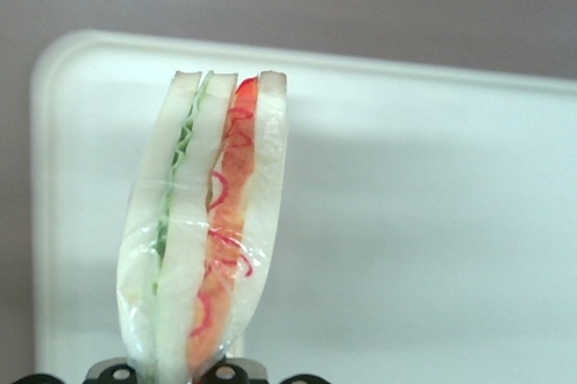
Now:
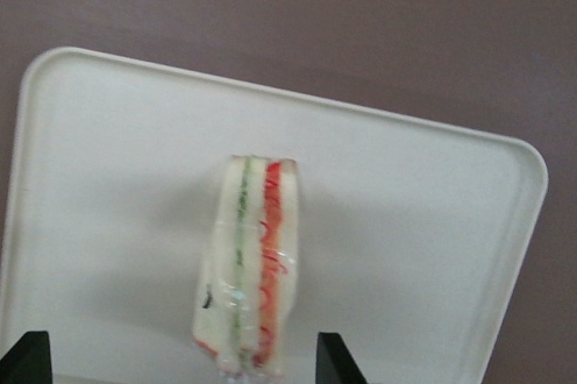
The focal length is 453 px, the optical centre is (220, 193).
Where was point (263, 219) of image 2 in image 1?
moved
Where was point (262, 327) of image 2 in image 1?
moved
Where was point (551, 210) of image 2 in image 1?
out of view
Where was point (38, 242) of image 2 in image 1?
[89, 278]
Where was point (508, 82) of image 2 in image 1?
out of view
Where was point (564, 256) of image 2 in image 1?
out of view
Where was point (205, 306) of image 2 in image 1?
moved
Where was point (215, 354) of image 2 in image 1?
moved
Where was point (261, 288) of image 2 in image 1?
moved
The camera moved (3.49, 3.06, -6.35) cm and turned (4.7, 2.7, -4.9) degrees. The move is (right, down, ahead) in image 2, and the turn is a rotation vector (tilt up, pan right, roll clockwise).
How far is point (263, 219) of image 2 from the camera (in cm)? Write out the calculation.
In image 1: it moved, so can't triangulate
Depth ≈ 27.8 cm
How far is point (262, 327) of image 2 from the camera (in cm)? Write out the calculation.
In image 1: it moved, so can't triangulate
Depth ≈ 27.7 cm
